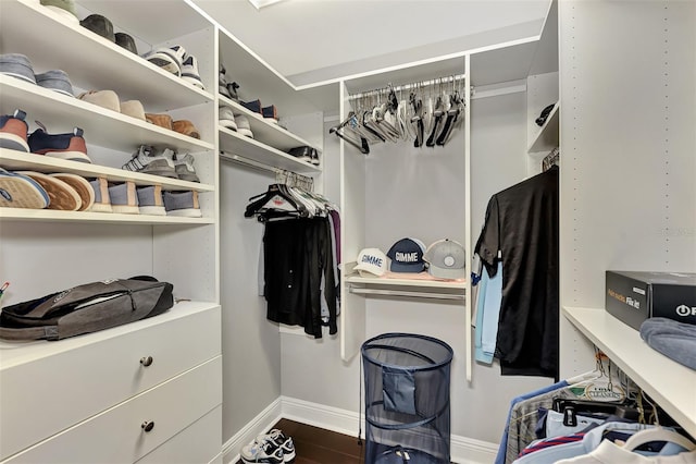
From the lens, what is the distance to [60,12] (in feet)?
2.95

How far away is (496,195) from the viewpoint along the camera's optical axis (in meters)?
1.51

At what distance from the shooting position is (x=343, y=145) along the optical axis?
1.80 m

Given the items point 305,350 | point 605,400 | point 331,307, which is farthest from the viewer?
point 305,350

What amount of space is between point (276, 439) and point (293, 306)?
2.76 feet

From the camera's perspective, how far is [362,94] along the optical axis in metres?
1.80

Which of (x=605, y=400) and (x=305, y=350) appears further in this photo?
(x=305, y=350)

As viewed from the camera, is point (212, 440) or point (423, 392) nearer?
point (212, 440)

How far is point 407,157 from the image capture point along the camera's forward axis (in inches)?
80.0

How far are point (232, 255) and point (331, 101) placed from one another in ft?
4.01

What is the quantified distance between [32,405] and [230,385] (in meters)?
1.25

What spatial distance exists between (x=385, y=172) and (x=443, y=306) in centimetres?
98

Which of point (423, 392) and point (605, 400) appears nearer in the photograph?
point (605, 400)

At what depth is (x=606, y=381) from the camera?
36.3 inches

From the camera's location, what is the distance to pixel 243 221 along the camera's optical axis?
79.5 inches

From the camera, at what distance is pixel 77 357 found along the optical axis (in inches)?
32.9

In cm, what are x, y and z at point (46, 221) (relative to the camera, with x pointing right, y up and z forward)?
(-107, 4, 106)

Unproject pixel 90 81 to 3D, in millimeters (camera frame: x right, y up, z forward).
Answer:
(-1013, 593, 1177)

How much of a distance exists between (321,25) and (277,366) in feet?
7.77

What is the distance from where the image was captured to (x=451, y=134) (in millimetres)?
1907

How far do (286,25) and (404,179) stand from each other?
1.15m

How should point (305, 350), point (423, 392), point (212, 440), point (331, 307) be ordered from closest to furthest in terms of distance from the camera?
point (212, 440) → point (423, 392) → point (331, 307) → point (305, 350)

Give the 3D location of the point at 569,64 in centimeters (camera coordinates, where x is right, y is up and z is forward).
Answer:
(74, 56, 100)
